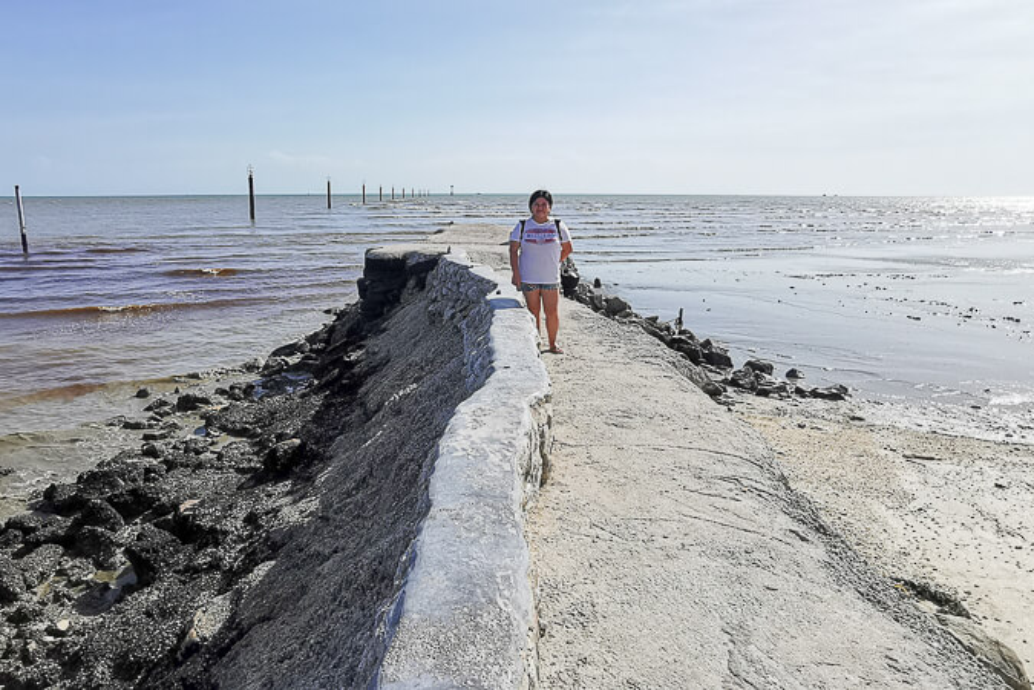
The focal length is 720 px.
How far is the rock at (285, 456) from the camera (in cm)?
588.3
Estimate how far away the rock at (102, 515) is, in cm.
553.1
